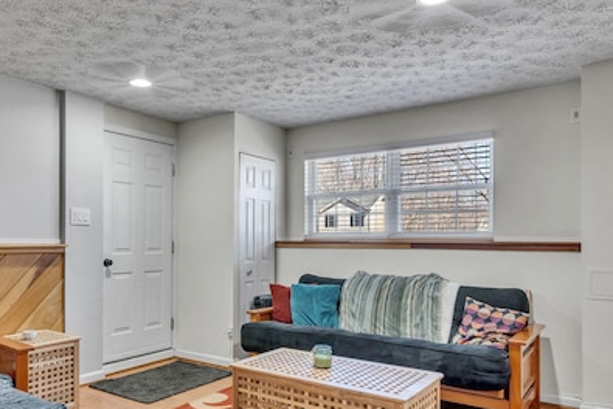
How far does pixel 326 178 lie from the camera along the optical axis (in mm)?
4960

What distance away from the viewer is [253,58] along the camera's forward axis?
10.5ft

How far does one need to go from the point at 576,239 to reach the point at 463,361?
54.8 inches

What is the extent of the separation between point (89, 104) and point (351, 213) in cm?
244

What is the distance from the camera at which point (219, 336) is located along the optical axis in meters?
4.44

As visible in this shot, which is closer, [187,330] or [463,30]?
[463,30]

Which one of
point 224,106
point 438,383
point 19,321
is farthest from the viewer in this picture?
point 224,106

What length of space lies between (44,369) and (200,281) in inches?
67.8

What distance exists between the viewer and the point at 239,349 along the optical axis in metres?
4.39

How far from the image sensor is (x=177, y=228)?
4750 millimetres

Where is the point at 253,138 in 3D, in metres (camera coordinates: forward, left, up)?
(4.71, 0.50, 0.60)

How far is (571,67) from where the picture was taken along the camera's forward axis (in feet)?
11.5

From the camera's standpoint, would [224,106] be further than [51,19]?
Yes

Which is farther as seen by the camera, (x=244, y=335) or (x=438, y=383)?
(x=244, y=335)

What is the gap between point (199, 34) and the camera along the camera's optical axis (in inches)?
112

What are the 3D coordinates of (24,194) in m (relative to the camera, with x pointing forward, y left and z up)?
(3.49, 2.01, 0.07)

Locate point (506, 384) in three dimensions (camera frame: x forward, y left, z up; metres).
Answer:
(2.91, -1.13, -1.03)

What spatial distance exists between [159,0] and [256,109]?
2.02 metres

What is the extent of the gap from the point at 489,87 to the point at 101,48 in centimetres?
272

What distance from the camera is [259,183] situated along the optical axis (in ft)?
15.7

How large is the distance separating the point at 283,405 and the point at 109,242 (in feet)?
7.97

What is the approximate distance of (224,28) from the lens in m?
2.76

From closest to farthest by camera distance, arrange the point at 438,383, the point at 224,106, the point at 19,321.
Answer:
1. the point at 438,383
2. the point at 19,321
3. the point at 224,106
